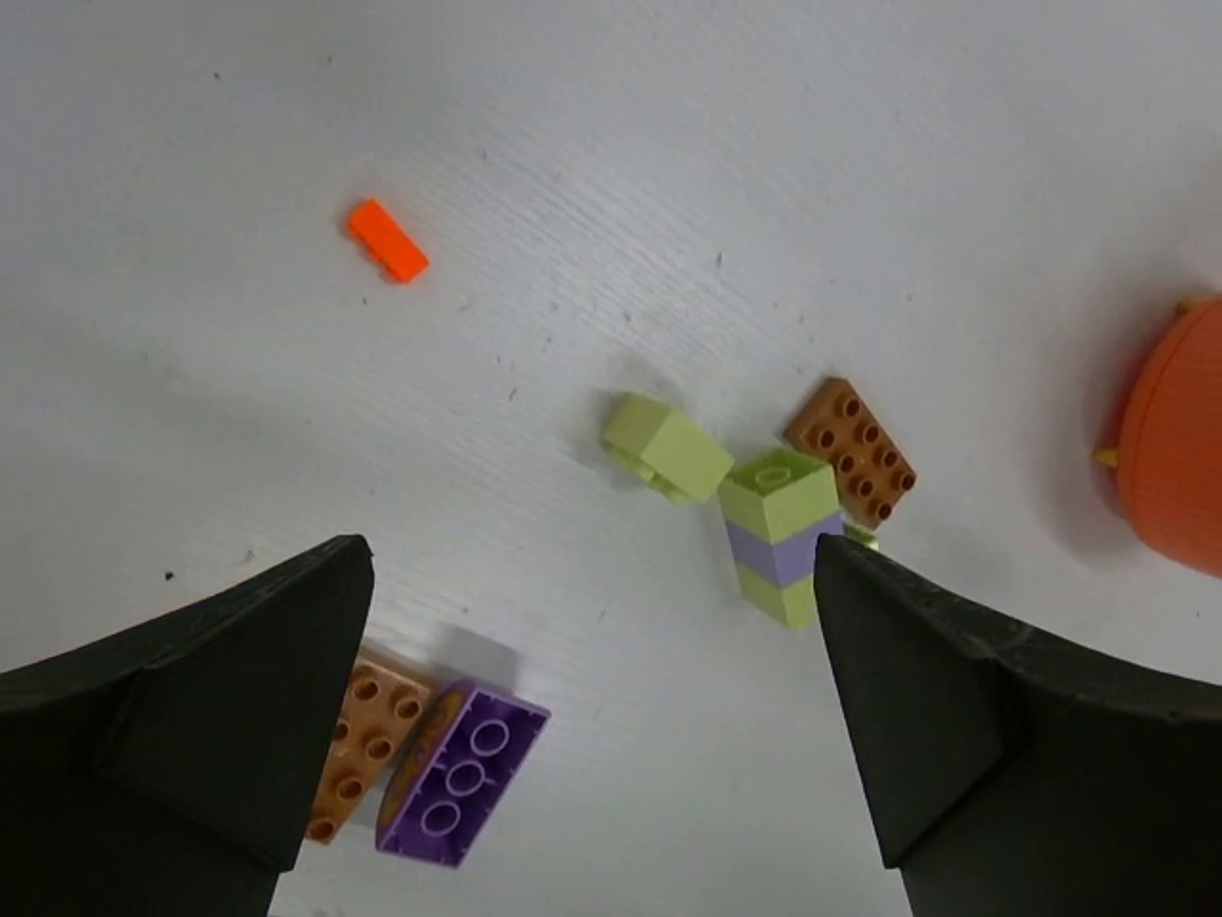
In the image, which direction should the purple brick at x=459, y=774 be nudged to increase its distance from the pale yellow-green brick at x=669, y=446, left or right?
Left

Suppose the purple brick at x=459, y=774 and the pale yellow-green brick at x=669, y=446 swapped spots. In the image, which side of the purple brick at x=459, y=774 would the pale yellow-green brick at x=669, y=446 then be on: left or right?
Left

